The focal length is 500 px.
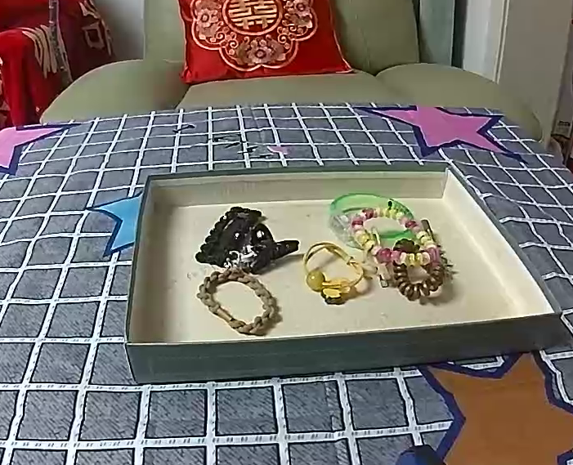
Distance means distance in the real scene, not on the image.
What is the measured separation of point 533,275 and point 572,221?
0.20 metres

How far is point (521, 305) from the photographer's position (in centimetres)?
36.7

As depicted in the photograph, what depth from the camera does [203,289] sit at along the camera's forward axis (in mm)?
356

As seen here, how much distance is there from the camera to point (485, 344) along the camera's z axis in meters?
0.32

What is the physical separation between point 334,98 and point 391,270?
751mm

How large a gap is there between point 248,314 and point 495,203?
1.002ft

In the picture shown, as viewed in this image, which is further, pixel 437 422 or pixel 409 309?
pixel 409 309

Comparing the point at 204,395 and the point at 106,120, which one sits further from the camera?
the point at 106,120

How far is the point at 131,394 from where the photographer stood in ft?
0.93

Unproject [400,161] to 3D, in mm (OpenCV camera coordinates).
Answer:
(134, -83, 572)

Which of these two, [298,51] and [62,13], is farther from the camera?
[62,13]

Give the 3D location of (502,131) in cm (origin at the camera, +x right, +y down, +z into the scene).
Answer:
(32.6, -15.7, 69.9)

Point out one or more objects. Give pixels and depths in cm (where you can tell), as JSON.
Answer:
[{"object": "black hair clip", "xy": [243, 239], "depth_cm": 40.7}, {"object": "grey-green tray", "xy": [343, 354], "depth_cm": 29.7}, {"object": "green armchair", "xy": [373, 3], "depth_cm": 133.5}, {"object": "brown braided bracelet", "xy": [239, 301]}]

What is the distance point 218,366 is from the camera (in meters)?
0.29

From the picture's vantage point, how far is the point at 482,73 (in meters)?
1.42

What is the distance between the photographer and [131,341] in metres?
0.28

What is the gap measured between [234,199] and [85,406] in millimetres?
249

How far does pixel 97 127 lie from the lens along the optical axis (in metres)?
0.65
